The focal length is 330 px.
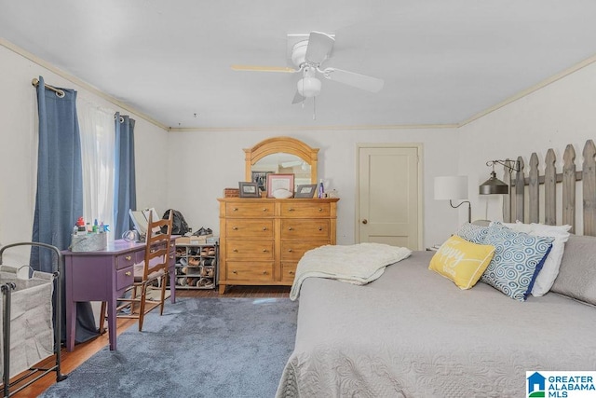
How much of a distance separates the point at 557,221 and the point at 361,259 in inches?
72.7

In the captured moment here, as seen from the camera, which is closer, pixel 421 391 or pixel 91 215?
pixel 421 391

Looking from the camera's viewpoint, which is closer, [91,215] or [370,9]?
[370,9]

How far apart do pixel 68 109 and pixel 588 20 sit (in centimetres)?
386

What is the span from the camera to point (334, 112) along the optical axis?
13.5 ft

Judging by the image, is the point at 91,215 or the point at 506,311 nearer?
the point at 506,311

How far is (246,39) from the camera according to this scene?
227cm

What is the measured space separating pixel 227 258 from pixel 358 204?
200 centimetres

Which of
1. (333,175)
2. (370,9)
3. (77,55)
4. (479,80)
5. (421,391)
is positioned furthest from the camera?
(333,175)

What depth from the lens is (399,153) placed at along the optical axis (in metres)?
4.82

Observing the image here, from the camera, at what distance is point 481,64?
2.72 metres

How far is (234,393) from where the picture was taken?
2021 mm

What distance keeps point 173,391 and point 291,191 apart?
119 inches

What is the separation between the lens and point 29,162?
259cm

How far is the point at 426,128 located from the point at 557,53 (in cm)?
230

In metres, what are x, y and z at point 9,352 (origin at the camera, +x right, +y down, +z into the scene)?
(-1.65, 0.88, 1.89)

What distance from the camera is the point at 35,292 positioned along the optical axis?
2.09m

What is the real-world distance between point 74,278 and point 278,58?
237 cm

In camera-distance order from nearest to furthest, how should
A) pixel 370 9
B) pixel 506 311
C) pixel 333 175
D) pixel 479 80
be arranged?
pixel 506 311 → pixel 370 9 → pixel 479 80 → pixel 333 175

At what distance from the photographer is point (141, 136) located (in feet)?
14.2

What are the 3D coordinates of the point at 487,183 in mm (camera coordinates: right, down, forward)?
(1944, -162, 3404)

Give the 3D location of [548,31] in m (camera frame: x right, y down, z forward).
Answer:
(1.63, -1.09, 2.16)

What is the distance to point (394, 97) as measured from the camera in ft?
11.7
